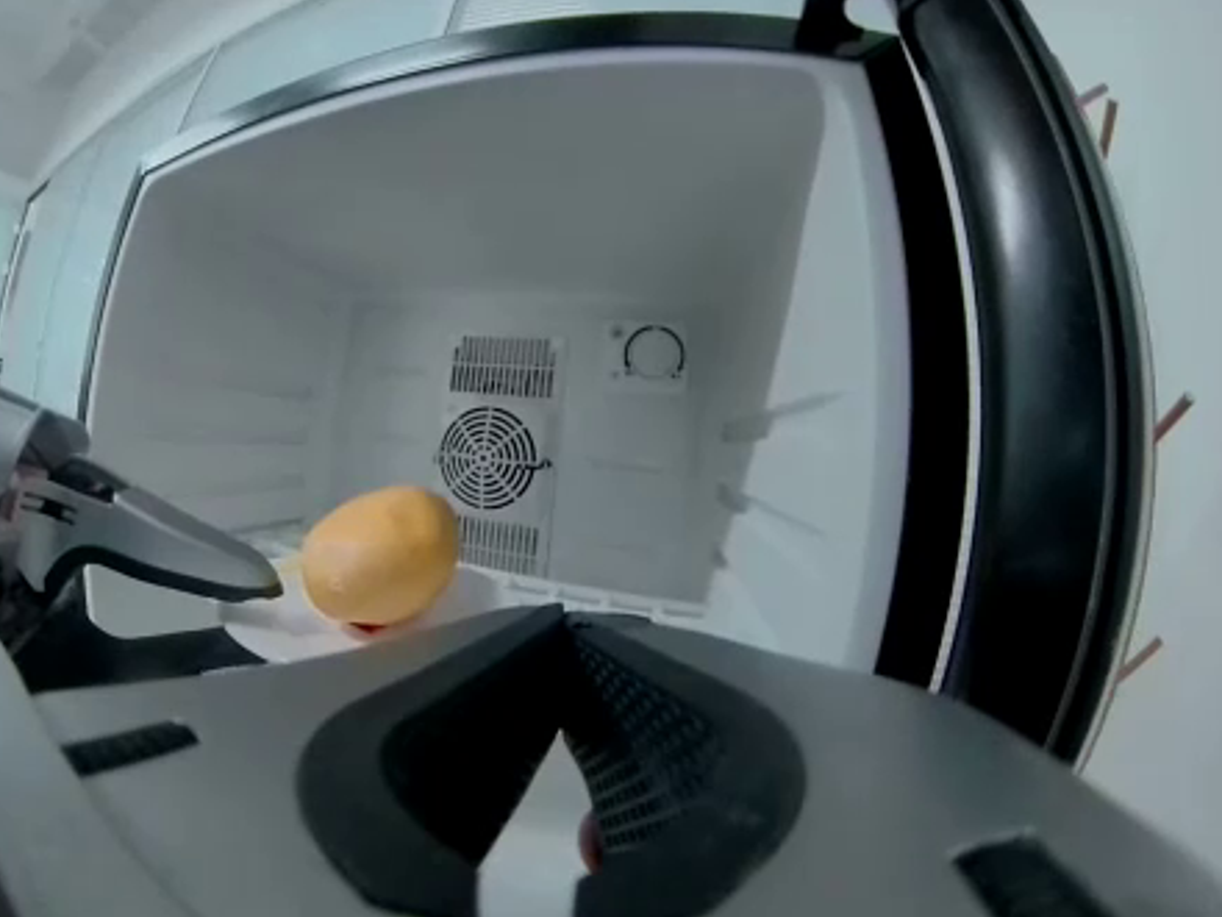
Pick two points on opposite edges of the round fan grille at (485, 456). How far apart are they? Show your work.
Real size ≈ 8.2 cm
Edges: (450, 421), (523, 494)
Size in pixels = √((523 − 450)² + (494 − 421)²) = 103 px
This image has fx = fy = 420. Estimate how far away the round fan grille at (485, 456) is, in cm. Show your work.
Distance from the camera = focal length × real size ÷ size in pixels = 420 × 8.2 ÷ 103 = 33.4 cm
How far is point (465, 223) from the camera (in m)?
0.23
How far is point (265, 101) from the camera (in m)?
0.15
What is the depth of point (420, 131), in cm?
14.8
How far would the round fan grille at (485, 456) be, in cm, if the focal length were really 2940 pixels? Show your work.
Distance from the camera = focal length × real size ÷ size in pixels = 2940 × 8.2 ÷ 103 = 234.1 cm
